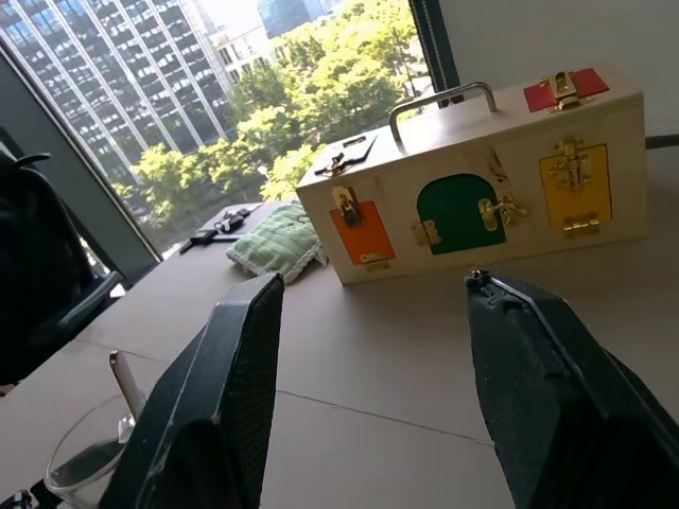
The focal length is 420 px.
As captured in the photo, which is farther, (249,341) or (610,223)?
(610,223)

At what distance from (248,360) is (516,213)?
1.053 ft

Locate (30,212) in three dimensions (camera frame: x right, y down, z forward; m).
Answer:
(-0.608, -0.096, 0.841)

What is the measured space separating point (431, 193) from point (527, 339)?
303mm

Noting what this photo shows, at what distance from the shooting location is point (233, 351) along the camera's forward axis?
2.62 inches

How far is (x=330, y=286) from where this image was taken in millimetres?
475

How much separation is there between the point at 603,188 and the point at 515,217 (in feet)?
0.21

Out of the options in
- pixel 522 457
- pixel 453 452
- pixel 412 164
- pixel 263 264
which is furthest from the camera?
pixel 263 264

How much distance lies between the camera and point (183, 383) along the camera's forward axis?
0.209 feet

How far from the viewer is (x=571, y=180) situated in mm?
310

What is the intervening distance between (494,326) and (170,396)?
0.06 metres

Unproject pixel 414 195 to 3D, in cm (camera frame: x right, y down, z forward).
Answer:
(6.9, -5.6, 36.8)

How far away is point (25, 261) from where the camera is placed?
832mm

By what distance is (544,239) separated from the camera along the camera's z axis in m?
0.35

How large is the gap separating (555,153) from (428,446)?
221 millimetres

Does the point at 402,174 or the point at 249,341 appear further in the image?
the point at 402,174

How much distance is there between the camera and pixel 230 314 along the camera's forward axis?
76 mm

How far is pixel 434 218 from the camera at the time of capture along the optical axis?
0.38m

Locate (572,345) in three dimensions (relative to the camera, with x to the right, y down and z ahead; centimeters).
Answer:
(3.7, 1.3, 6.6)

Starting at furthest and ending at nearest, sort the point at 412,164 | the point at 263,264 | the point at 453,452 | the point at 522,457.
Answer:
1. the point at 263,264
2. the point at 412,164
3. the point at 453,452
4. the point at 522,457

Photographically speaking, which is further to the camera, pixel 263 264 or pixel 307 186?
pixel 263 264

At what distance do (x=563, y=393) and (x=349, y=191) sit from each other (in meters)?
0.34

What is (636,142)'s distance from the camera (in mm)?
280
